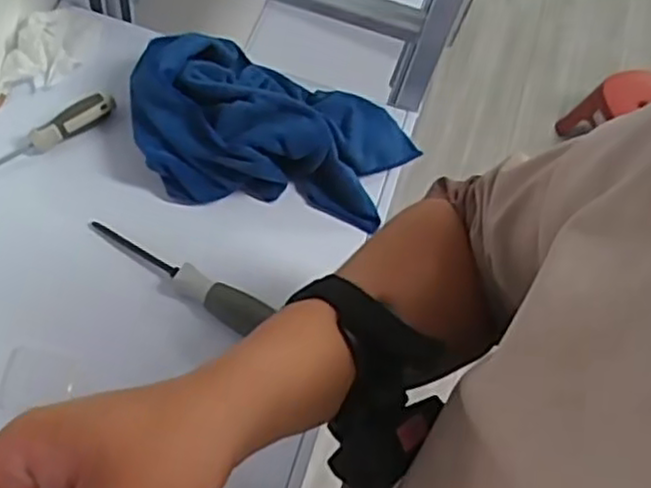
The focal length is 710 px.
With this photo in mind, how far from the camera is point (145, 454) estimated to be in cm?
27.1

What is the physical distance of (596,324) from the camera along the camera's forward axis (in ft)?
0.870

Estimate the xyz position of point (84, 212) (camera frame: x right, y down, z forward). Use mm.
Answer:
(-226, -30, 646)

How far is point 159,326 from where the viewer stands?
615mm

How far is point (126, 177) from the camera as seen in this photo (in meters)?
0.675

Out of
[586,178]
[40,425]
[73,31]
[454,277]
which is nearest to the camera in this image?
[40,425]

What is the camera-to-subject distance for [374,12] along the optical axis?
693 mm

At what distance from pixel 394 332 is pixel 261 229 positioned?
0.319 meters

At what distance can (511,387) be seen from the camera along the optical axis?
10.64 inches

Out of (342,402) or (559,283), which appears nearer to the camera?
(559,283)

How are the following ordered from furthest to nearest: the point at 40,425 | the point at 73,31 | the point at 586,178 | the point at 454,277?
the point at 73,31 > the point at 454,277 > the point at 586,178 > the point at 40,425

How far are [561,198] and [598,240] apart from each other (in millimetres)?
77

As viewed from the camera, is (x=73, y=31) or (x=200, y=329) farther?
(x=73, y=31)

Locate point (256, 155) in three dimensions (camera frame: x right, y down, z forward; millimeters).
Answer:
(-63, -79, 625)

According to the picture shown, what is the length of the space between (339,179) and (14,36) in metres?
0.356

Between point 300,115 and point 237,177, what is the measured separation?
0.260 ft

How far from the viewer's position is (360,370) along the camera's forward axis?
1.201ft

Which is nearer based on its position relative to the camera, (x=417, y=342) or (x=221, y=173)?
(x=417, y=342)

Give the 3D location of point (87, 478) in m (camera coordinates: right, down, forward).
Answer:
(-0.089, 0.087, 0.262)

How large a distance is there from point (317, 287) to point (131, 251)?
28.4 centimetres

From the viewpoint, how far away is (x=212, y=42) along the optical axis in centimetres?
68.0

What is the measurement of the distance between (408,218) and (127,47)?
46.9 cm

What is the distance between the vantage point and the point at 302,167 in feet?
2.175
